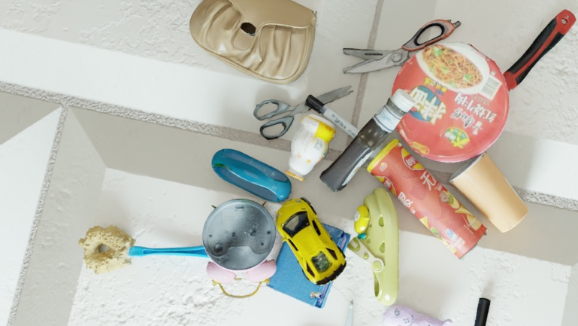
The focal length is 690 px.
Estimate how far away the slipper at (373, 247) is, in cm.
111.3
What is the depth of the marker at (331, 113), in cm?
117.1
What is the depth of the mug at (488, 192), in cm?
113.1
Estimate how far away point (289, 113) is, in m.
1.18
